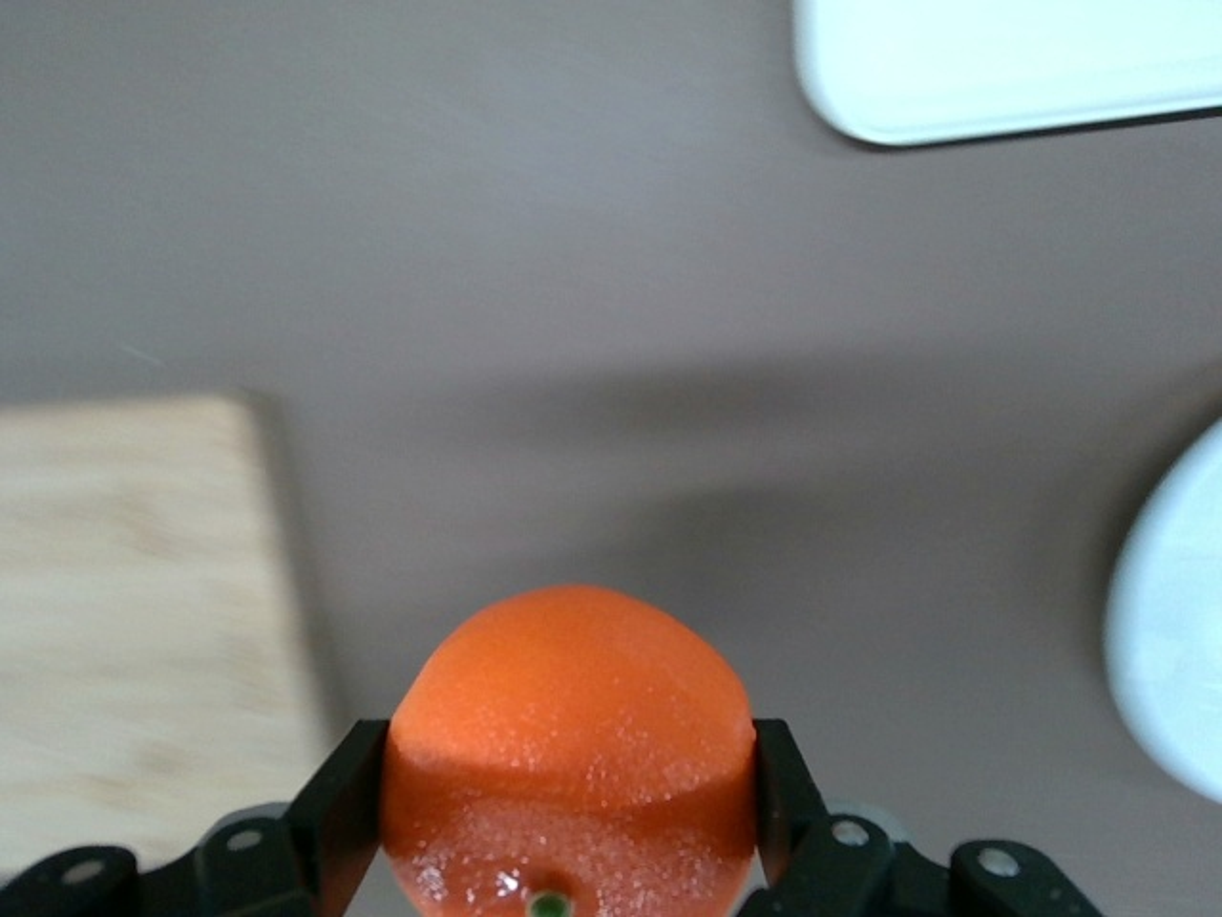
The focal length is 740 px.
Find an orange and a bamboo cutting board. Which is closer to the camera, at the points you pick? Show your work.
Orange: pixel (569, 772), depth ≈ 12.4 cm
Bamboo cutting board: pixel (159, 688), depth ≈ 35.3 cm
Depths: 12.4 < 35.3
Closer to the camera: orange
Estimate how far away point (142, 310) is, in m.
0.317
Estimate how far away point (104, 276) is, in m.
0.313
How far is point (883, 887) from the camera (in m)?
0.098
